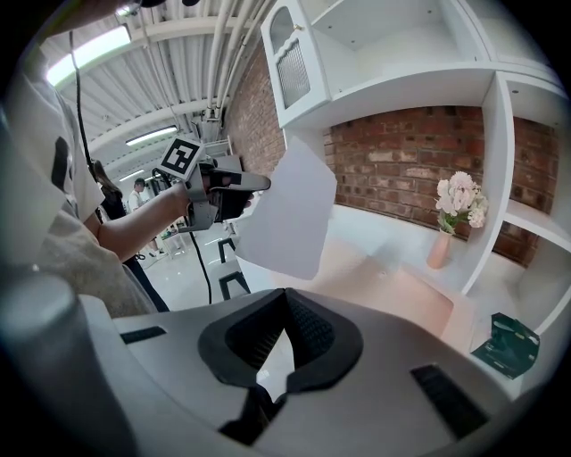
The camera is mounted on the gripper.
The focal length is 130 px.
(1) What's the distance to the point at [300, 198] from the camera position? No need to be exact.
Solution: Approximately 26 centimeters
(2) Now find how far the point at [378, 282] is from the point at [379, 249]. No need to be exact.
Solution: Approximately 17 centimeters
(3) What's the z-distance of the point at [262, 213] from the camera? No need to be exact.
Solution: Approximately 25 centimeters
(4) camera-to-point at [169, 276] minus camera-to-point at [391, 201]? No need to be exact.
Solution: Approximately 118 centimeters
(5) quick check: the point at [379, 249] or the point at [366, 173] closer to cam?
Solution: The point at [379, 249]
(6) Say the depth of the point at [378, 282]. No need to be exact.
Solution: Approximately 32 centimeters
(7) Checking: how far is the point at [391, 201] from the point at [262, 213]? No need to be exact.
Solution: Approximately 60 centimeters
